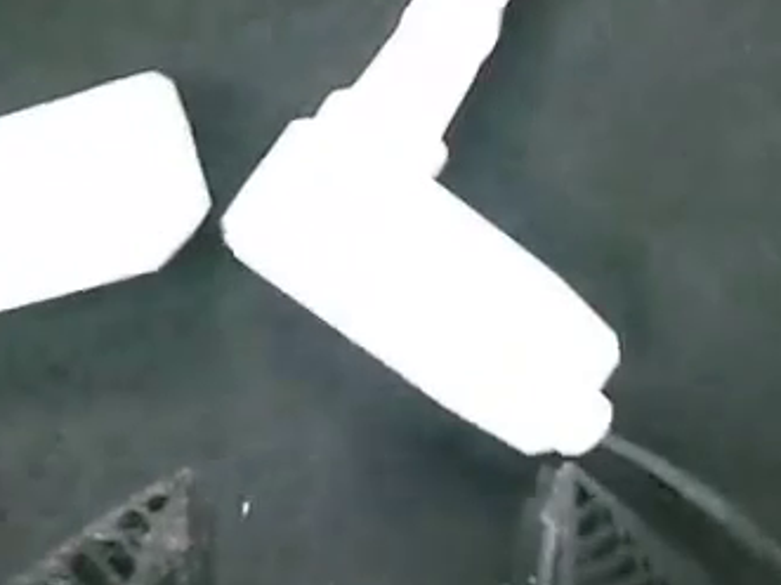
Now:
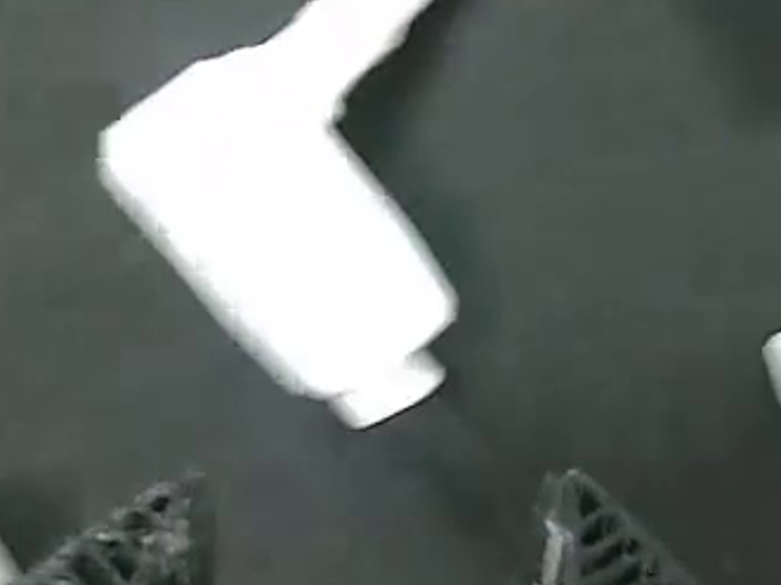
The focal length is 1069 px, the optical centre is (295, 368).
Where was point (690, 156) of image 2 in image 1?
out of view
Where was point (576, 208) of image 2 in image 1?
out of view
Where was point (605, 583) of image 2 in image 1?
on the gripper
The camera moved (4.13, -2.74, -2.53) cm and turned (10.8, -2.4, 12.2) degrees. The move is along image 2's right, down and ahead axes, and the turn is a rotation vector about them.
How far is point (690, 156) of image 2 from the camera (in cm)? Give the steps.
Same point in image 1: out of view, so can't triangulate
Depth ≈ 17.3 cm
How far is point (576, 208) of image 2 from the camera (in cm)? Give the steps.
Same point in image 1: out of view, so can't triangulate
Depth ≈ 17.3 cm
